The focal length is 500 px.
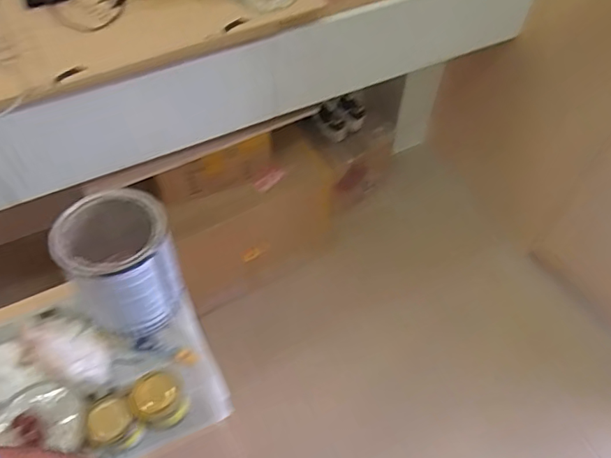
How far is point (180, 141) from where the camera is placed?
3.383 ft

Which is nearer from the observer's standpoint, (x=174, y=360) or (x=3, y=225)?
(x=174, y=360)

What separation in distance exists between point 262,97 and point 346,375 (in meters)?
0.78

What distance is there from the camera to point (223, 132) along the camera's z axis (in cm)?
106.8

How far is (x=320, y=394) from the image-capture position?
4.446 ft

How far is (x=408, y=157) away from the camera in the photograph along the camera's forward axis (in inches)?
72.55

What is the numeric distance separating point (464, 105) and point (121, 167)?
3.799 ft

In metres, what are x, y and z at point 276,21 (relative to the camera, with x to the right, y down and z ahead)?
(-0.055, -0.387, 0.934)

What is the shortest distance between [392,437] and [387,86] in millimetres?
999

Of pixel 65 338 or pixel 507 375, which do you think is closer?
pixel 65 338

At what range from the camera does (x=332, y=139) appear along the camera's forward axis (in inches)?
59.65

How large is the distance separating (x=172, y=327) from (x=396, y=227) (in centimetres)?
107.5

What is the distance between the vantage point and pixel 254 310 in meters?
1.48

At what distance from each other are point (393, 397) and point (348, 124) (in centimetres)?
79.7

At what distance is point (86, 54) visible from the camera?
0.84 meters

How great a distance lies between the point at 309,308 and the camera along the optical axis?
1470mm

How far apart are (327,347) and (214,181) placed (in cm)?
56.9

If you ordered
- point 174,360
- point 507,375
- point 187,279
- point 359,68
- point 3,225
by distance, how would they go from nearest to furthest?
1. point 174,360
2. point 359,68
3. point 187,279
4. point 507,375
5. point 3,225

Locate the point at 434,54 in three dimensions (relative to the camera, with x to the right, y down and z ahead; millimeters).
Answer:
(306, -414, 1181)

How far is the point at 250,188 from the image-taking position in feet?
4.05

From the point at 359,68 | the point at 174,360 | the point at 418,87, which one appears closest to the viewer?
the point at 174,360

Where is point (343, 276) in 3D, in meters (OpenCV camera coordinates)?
(0.116, 0.144, 1.502)

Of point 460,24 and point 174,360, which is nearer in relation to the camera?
point 174,360
